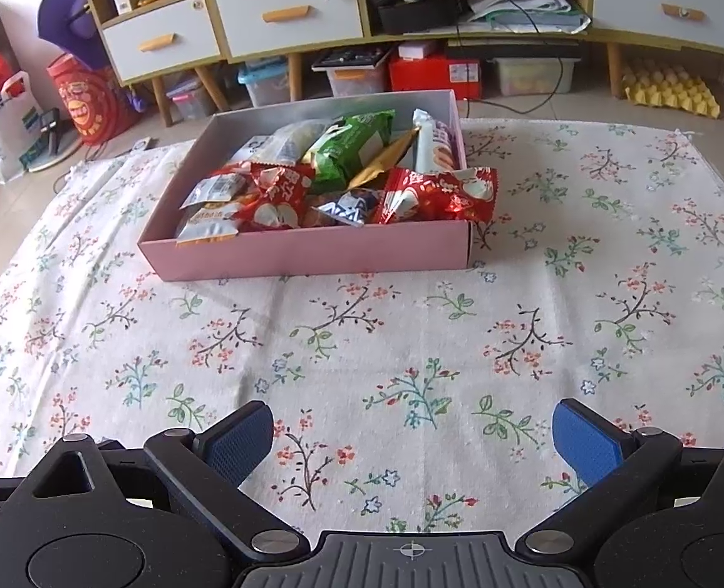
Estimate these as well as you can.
Which lies at the greater depth: pixel column 42, row 93 or pixel column 446, row 159?
(A) pixel column 446, row 159
(B) pixel column 42, row 93
=> B
Of the two, pixel column 481, row 79 and pixel column 51, row 96, which is closest to the camera?
(A) pixel column 481, row 79
(B) pixel column 51, row 96
=> A
Give me the depth of pixel column 655, row 42.
(A) 0.18 meters
(B) 0.85 meters
(C) 0.50 meters
(D) 0.30 meters
=> B
Distance from pixel column 655, row 42 to pixel column 481, row 79?
(A) 0.47 meters
(B) 0.69 meters
=> A
In the actual world, pixel column 41, row 134 is how far from pixel column 51, row 96?
(A) 0.02 meters
(B) 0.08 meters
(C) 0.15 meters
(D) 0.04 meters
=> C
Looking at this photo, is pixel column 41, row 134 farther from the camera than pixel column 429, row 500?
(A) Yes
(B) No
=> A
need distance pixel column 42, row 93 to pixel column 429, row 500
(A) 3.06 meters
(B) 0.79 meters
(C) 1.24 meters
(D) 1.95 meters
=> D
